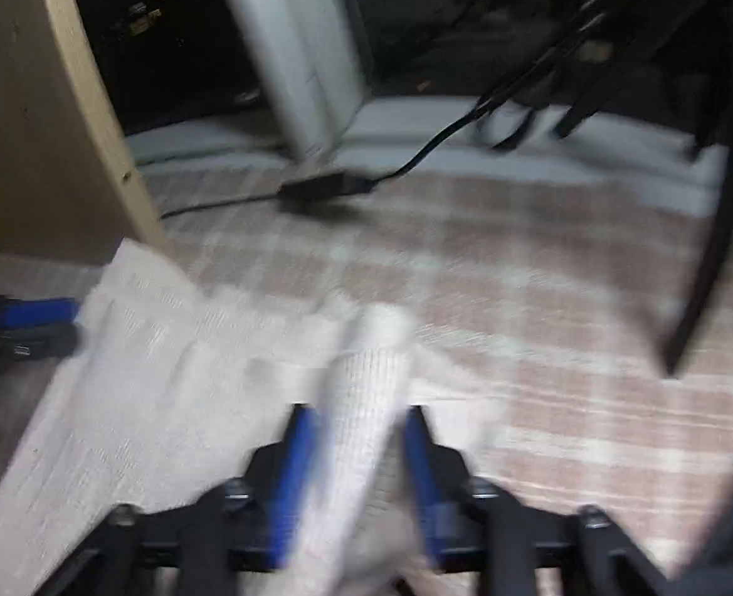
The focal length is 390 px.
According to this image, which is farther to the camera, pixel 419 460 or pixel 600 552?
pixel 419 460

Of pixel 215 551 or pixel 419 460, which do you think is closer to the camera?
pixel 215 551

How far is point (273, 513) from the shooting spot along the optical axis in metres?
0.073

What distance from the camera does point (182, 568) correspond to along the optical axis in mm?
50

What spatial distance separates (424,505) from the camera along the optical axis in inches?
3.04

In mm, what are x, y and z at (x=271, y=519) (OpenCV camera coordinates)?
(-20, 47, 71)

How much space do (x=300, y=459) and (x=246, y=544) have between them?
1.34 inches

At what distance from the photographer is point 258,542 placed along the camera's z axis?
64mm

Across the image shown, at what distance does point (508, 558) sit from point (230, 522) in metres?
0.056

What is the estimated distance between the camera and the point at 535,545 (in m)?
0.060

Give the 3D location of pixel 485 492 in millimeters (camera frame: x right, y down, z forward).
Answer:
(28, 44, 77)

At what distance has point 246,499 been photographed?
7.4 centimetres

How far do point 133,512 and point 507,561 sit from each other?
0.080 meters

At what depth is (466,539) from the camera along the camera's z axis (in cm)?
6.5

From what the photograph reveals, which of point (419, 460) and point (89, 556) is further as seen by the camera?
point (419, 460)

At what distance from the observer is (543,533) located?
6.4 cm

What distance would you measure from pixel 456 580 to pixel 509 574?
0.219 feet
